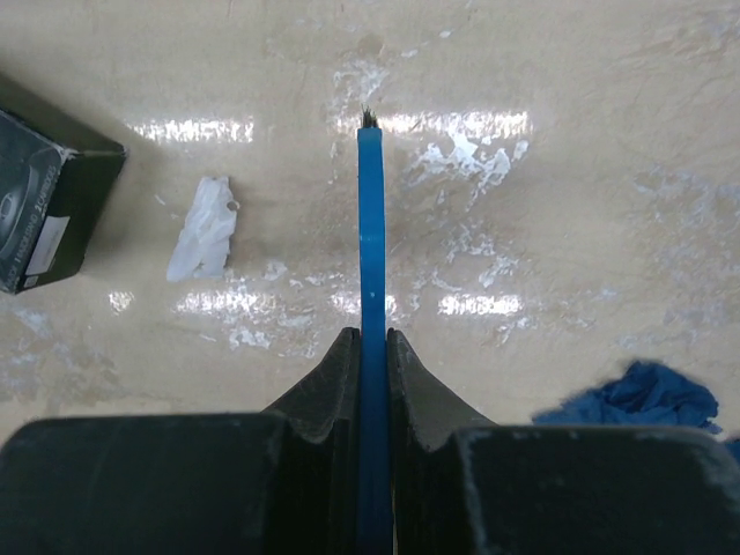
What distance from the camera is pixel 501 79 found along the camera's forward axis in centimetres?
26.4

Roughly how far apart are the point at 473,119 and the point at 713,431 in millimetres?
262

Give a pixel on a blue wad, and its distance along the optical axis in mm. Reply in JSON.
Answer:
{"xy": [636, 399], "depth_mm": 297}

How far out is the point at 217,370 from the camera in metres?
0.327

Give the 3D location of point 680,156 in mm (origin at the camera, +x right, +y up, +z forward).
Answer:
(179, 76, 268)

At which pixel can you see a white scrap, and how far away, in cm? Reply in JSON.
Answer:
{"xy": [204, 241], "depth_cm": 28.5}

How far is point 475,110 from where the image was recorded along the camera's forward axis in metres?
0.270

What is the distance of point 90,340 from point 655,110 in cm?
40.4

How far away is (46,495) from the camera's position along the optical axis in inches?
1.18

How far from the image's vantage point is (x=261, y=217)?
29.6 cm

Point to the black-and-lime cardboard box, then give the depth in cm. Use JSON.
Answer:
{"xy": [46, 231], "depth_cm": 25.8}

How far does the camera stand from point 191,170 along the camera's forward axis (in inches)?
11.47

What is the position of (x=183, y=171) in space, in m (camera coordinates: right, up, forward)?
(-0.126, 0.073, 0.292)

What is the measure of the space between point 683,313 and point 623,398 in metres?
0.067

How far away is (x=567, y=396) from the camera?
313 mm

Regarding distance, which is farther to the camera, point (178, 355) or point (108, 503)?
point (178, 355)

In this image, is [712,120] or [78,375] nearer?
[712,120]

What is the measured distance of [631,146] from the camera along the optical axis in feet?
0.881

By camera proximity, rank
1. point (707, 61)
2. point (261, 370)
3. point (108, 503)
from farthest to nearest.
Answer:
point (261, 370) > point (707, 61) > point (108, 503)

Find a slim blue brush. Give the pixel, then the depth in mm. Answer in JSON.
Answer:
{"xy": [369, 220], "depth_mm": 136}

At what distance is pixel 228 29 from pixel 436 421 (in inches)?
10.91
